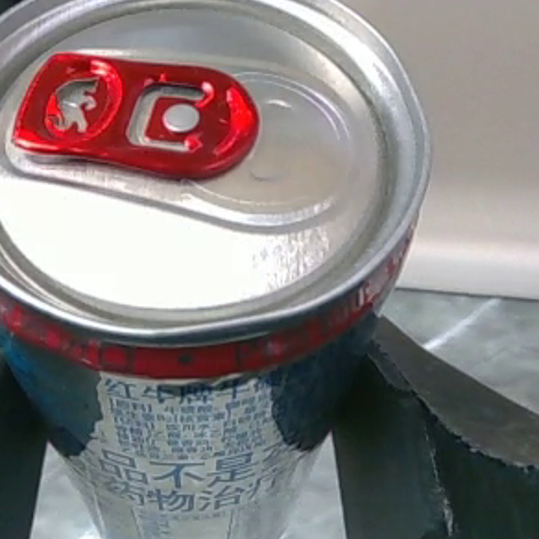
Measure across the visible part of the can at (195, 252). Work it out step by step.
True size ≈ 5.4 cm
Endpoints: (6, 351), (427, 132)
Apparent size = √((427 - 6)² + (351 - 132)²) = 475 px
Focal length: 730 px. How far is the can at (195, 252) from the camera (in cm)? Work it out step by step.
Depth = focal length · true size / apparent size = 730 · 5.4 / 475 = 8.3 cm
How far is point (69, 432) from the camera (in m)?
0.099
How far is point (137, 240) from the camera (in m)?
0.077
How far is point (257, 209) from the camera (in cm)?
7.8
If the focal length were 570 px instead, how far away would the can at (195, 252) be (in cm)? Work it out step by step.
Depth = focal length · true size / apparent size = 570 · 5.4 / 475 = 6.5 cm
